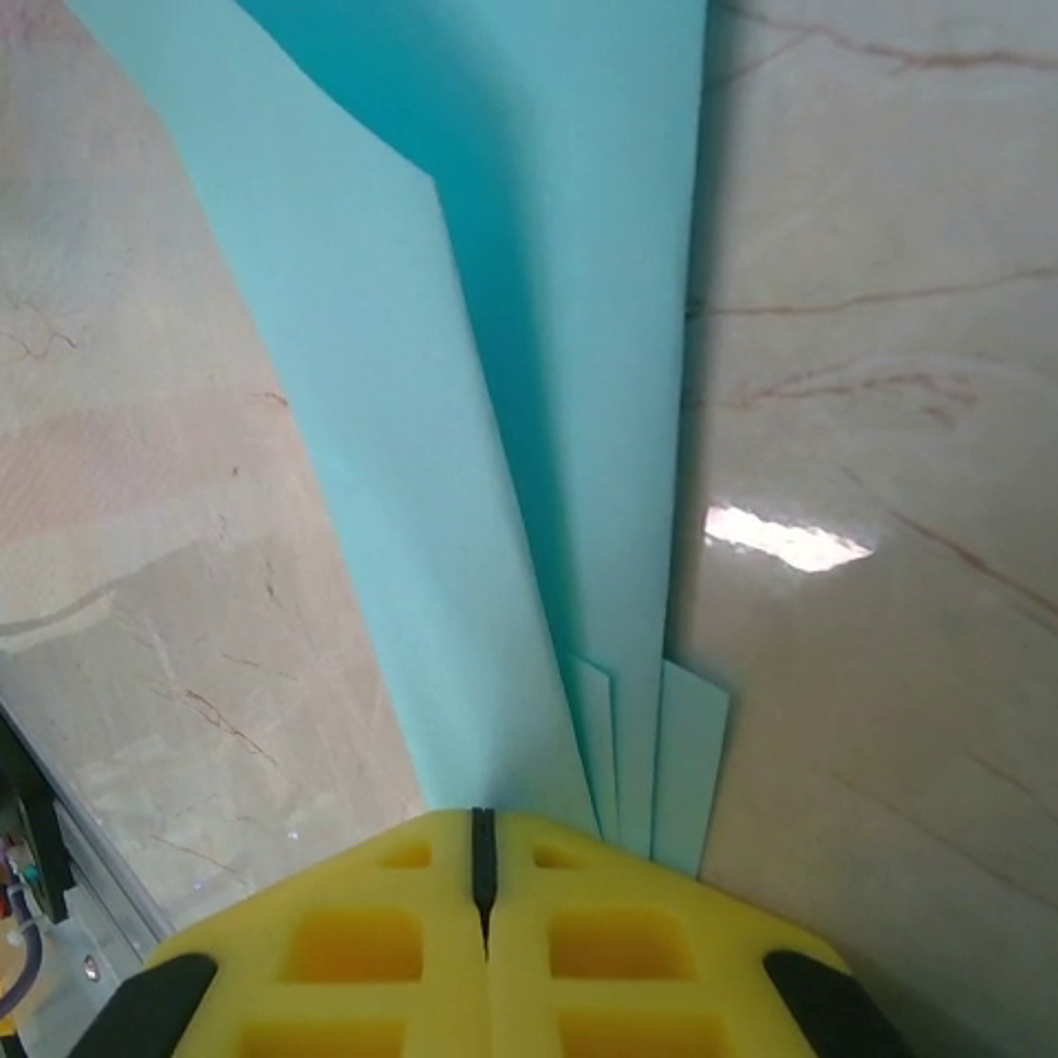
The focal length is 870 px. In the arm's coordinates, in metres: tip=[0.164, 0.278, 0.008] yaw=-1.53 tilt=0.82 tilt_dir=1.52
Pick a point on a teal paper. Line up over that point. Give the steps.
Teal paper: pixel (693, 704)
Where the gripper would land: (509, 844)
Gap right in the image ≈ 0.022 m
Gap up in the image ≈ 0.029 m
Image right, in the arm's axes = (cos(yaw), sin(yaw)) = (cos(-1.53), sin(-1.53)) = (0.041, -0.999)
Image up, in the arm's axes = (-sin(yaw), cos(yaw)) = (0.999, 0.041)
Move = gap right × image right + gap up × image up = 0.022 × (0.041, -0.999) + 0.029 × (0.999, 0.041) = (0.030, -0.021) m
Target = tip + move = (0.164, 0.278) + (0.030, -0.021) = (0.194, 0.257) m
Length of the move = √(0.030² + (-0.021)²) = 0.037 m
Lined up before moving (within 0.02 m)? 0.037 ≥ 0.02, so no
